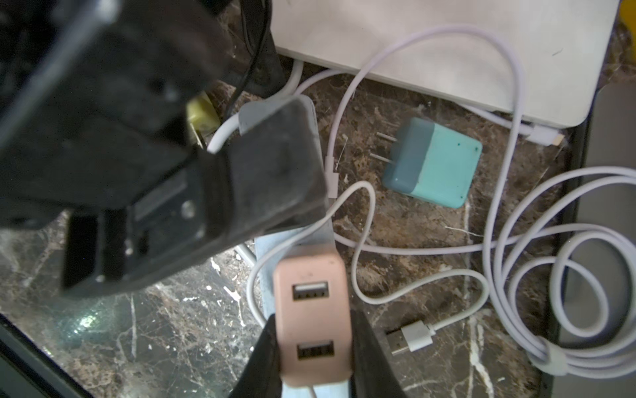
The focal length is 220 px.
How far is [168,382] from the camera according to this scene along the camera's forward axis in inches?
6.56

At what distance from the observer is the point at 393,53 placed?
0.138 metres

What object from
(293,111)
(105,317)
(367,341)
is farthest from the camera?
(105,317)

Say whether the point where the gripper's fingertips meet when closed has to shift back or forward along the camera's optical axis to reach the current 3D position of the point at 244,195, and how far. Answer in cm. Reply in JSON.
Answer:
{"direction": "back", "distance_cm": 4.8}

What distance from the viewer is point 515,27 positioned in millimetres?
138

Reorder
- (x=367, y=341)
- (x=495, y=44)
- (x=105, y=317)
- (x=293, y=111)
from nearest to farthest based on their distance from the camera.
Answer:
(x=293, y=111) → (x=367, y=341) → (x=495, y=44) → (x=105, y=317)

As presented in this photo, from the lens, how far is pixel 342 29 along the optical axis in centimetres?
13.7

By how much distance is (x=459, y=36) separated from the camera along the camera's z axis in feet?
0.453

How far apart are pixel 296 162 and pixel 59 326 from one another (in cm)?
24.6

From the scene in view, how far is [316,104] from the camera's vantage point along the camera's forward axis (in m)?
0.156

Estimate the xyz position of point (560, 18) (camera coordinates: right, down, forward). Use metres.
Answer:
(0.152, -0.104, 0.138)

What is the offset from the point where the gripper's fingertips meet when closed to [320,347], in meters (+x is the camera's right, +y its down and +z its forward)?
(0.001, -0.002, -0.017)

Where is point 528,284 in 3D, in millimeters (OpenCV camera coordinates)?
(153, 58, 160)

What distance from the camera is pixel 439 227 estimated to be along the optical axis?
159mm

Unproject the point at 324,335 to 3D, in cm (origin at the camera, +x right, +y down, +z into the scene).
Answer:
(0.3, 4.5, 7.8)

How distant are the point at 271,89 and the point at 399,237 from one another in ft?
0.424

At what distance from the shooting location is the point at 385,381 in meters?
0.060

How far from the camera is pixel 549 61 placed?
5.47 inches

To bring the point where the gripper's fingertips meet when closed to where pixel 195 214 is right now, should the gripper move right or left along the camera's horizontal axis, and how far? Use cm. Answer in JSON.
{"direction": "left", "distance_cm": 2.4}

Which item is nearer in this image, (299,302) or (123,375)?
(299,302)

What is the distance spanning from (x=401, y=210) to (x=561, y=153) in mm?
118

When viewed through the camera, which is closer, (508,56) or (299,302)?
(299,302)

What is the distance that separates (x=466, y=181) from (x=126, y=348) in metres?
0.260

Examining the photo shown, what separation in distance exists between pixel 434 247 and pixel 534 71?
0.396 feet

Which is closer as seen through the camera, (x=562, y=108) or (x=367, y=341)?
(x=367, y=341)

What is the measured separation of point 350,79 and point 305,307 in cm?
13.9

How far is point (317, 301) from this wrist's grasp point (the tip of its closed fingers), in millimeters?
23
